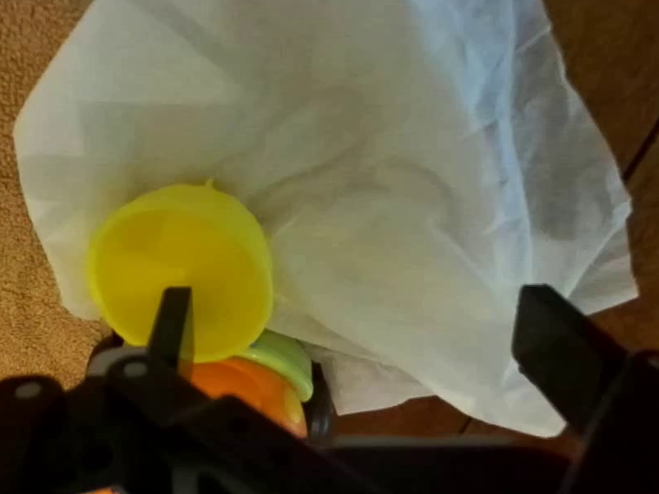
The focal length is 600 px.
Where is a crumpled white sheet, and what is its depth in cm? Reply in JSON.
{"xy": [338, 131], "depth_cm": 18.5}
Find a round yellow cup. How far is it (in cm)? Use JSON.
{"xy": [175, 243], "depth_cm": 18.3}
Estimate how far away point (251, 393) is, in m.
0.210
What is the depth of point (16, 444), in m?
0.094
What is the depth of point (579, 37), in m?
0.171
